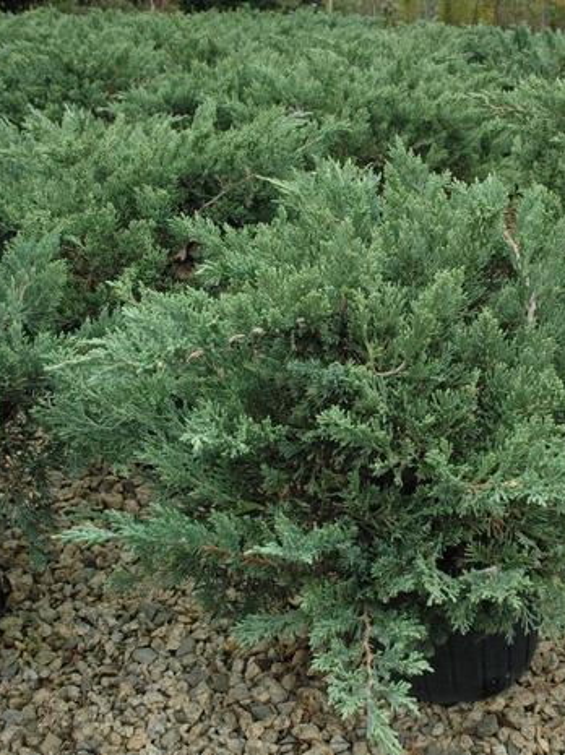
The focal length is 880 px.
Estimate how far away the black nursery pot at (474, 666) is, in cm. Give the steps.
Edge pixels: (412, 679), (528, 667)
Physical size ~ 31.2 cm
Size in the image = sqrt((528 - 412)**2 + (679 - 667)**2) = 117 px
Depth = focal length * physical size / size in the image = 880 * 31.2 / 117 = 234.7 cm
